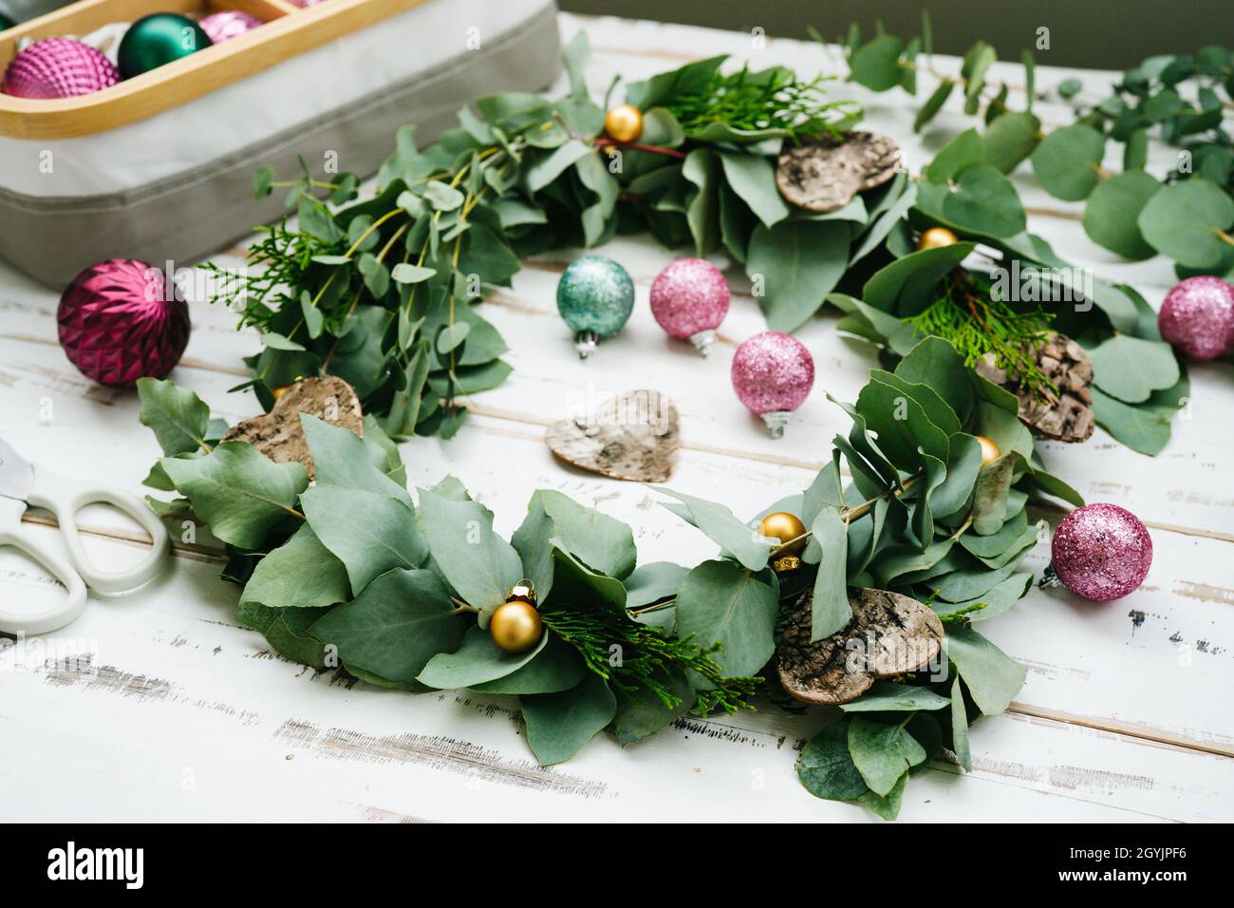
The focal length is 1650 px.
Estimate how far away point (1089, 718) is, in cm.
63.9
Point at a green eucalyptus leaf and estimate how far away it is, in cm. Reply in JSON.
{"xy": [394, 625], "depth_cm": 63.4}
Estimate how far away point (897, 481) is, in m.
0.655
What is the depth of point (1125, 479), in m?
0.746
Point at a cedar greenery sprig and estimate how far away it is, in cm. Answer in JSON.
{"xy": [649, 660], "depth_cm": 62.7}
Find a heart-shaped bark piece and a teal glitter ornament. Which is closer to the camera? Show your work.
Heart-shaped bark piece: at (856, 646), depth ~ 62.2 cm
Teal glitter ornament: at (593, 300), depth ~ 79.4 cm
Depths: 62.2 < 79.4
Closer to the camera: heart-shaped bark piece
